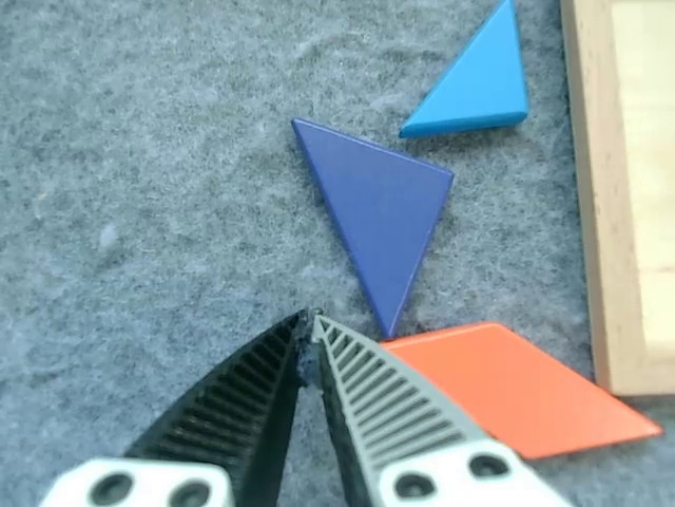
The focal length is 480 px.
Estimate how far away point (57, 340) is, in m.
0.14
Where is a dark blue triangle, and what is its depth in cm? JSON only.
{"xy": [380, 206], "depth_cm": 12.6}
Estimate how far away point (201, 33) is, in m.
0.14
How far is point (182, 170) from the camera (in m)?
0.14
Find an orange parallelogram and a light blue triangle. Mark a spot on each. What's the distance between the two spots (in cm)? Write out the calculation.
Orange parallelogram: pixel (517, 386), depth ≈ 11.9 cm
Light blue triangle: pixel (480, 79), depth ≈ 12.7 cm
Gap in the image plane ≈ 7.9 cm
Depth gap = 12.7 − 11.9 = 0.8 cm
Distance = √(gap in the image plane² + depth gap²) = √(7.9² + 0.8²) = 7.9 cm
